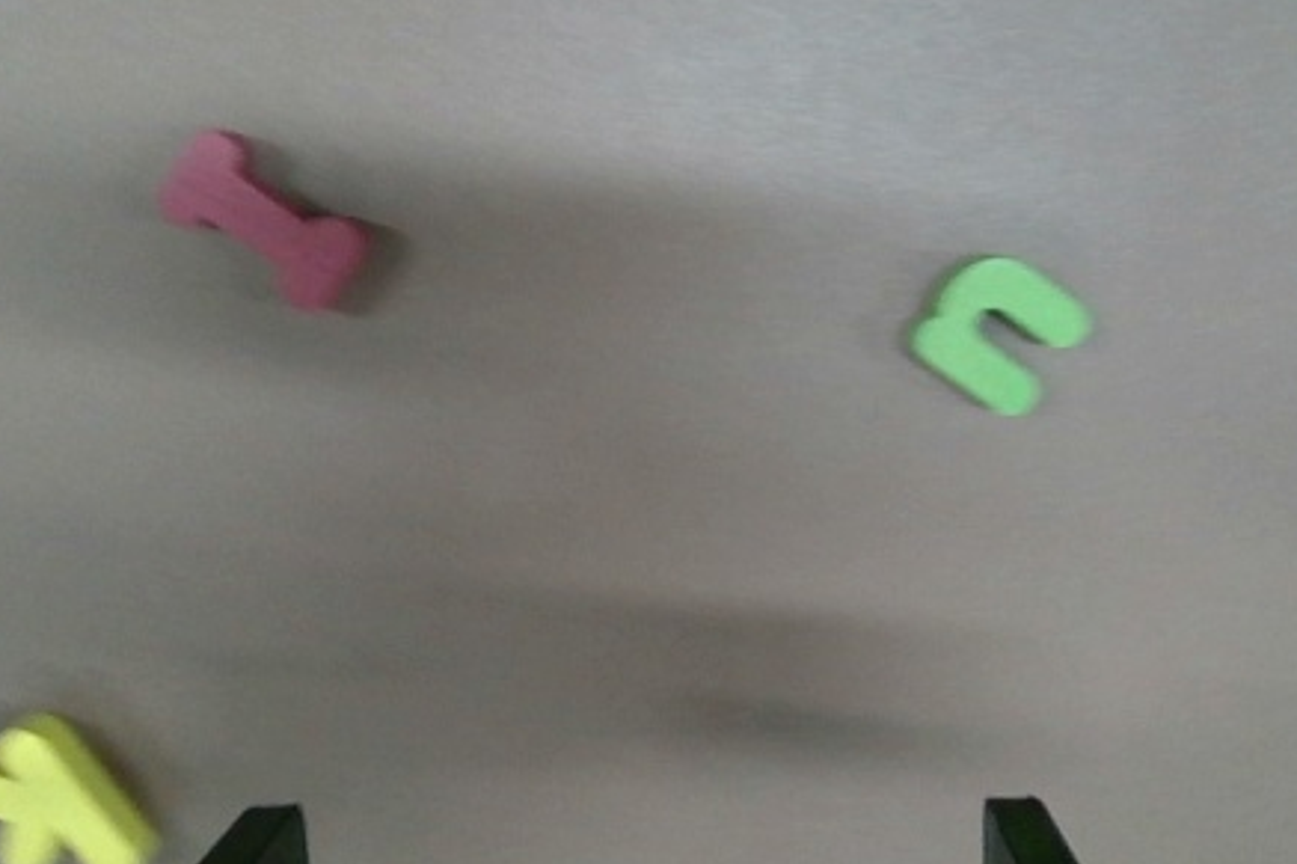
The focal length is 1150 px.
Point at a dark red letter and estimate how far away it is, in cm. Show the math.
Location: (268, 224)
Edges: (178, 158), (348, 278)
Size in pixels = sqrt((348 - 178)^2 + (278 - 158)^2) = 208 px
Real size ≈ 2.8 cm
Depth = focal length * real size / size in pixels = 1150 * 2.8 / 208 = 15.5 cm
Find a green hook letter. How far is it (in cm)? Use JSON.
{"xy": [969, 351], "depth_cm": 16.1}
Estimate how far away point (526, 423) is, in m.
0.167
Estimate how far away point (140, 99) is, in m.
0.156
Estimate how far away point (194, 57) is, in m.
0.155
